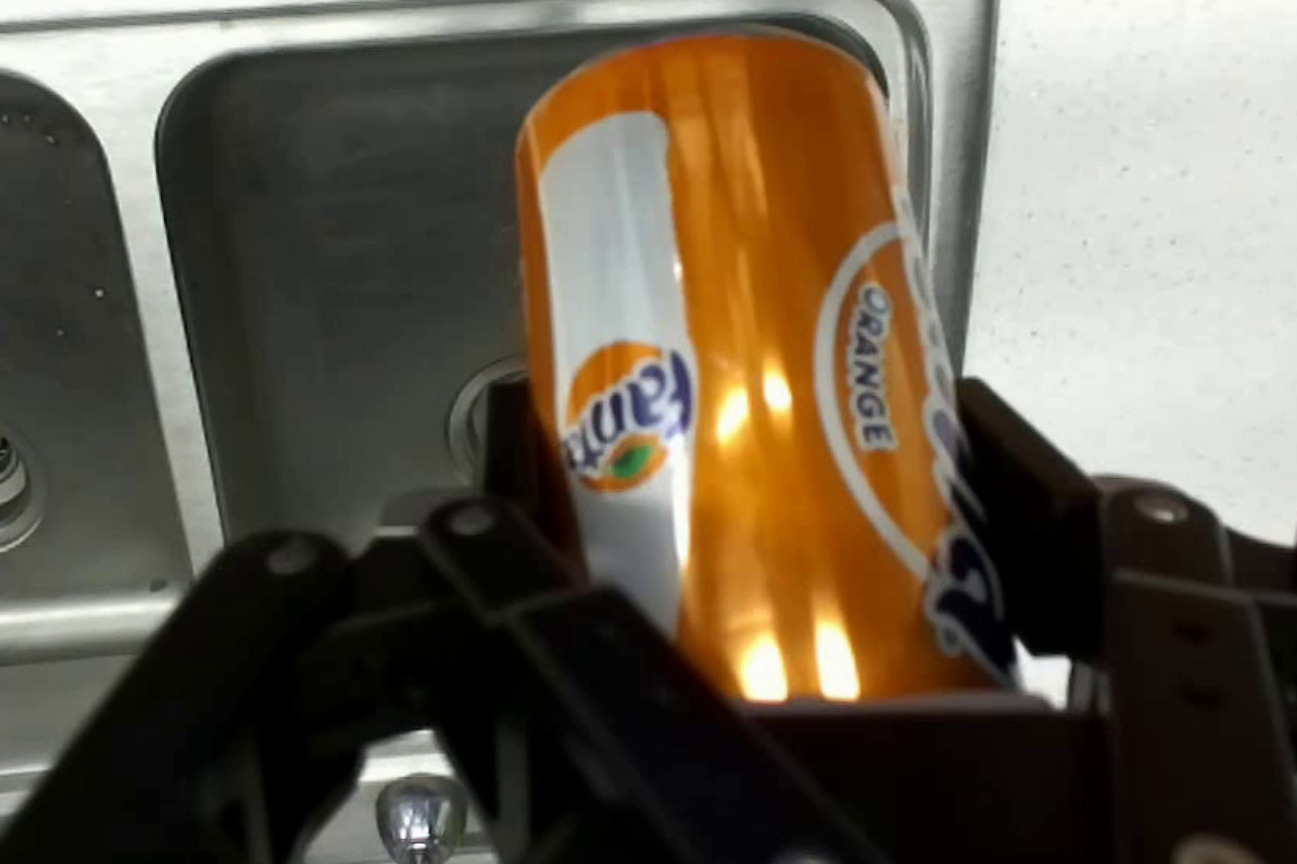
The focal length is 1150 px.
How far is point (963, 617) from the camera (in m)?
0.13
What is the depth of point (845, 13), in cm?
54.2
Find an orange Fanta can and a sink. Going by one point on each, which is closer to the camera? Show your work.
Orange Fanta can: at (735, 286), depth ≈ 13.8 cm
Sink: at (152, 240), depth ≈ 56.5 cm
Compare the depths: 13.8 < 56.5
Closer: orange Fanta can
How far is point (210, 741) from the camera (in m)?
0.09
